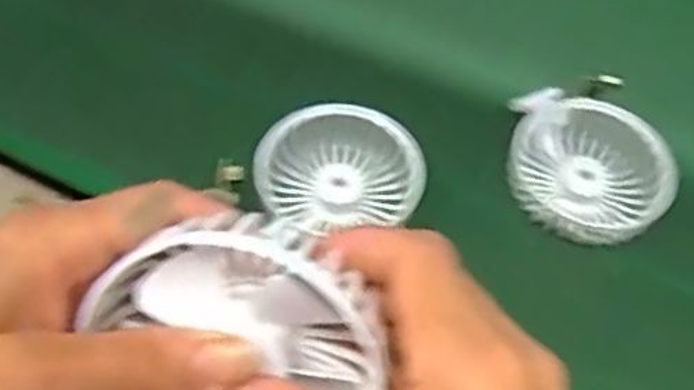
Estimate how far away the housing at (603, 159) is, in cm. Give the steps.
Endpoints: (506, 168), (678, 168)
Physical size ≈ 10.4 cm
Apparent size = 678 - 506 = 172 px
Focal length ≈ 800 px
Depth = focal length * physical size / apparent size = 800 * 10.4 / 172 = 48.4 cm
